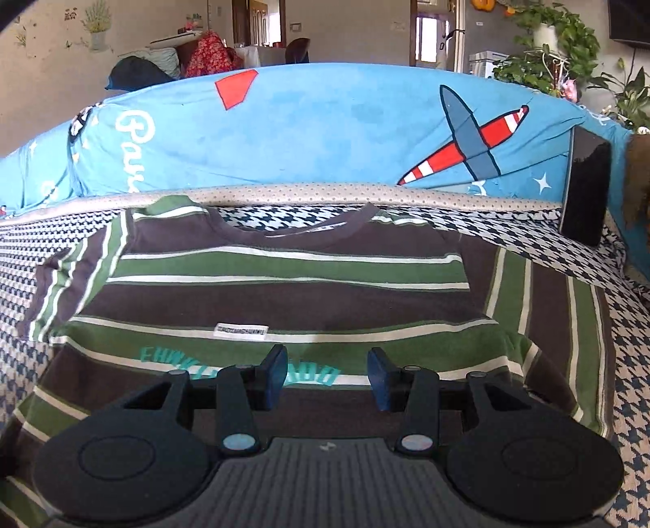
Which of the two, pixel column 424, row 384 or pixel column 226, row 139, is further from the camera? Tell me briefly.
The more distant is pixel column 226, row 139.
What is the true 3D distance from pixel column 226, row 139 to pixel column 250, row 186 in inches? Tell me briefly.
Roughly 3.0 in.
Work out how far pixel column 135, row 227 is from pixel column 251, row 223. (Unit: inches) Tell me briefly.
It's about 5.2 in.
What's the range from the camera to pixel column 250, row 186 in inches? Tell me briefly.
Around 14.0 in.
Check whether the distance from the camera to pixel column 251, row 223 is below 20 in. Write 1 for yes and 0 for no.
1
How much distance separates the camera from pixel column 135, row 227 in inches? Tell me briefly.
Somewhere near 10.9 in.
